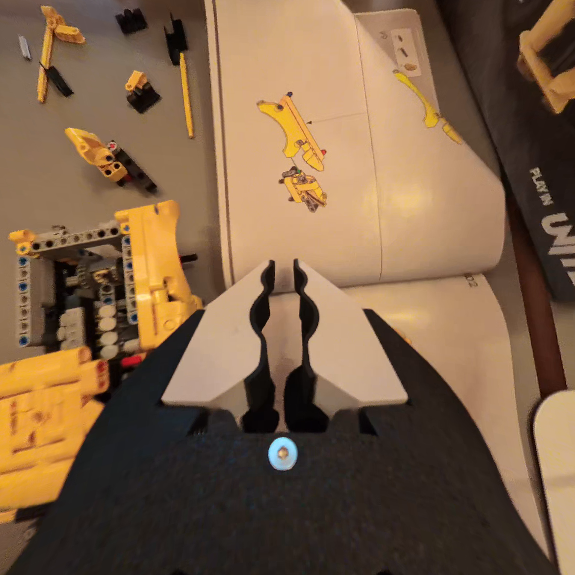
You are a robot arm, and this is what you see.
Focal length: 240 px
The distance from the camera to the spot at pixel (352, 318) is 3.6 inches.
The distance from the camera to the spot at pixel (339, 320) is 3.5 inches.
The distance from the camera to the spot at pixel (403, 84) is 6.6 inches.
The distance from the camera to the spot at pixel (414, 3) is 9.4 inches.
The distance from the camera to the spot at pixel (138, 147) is 8.2 inches.
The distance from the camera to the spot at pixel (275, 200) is 6.5 inches.
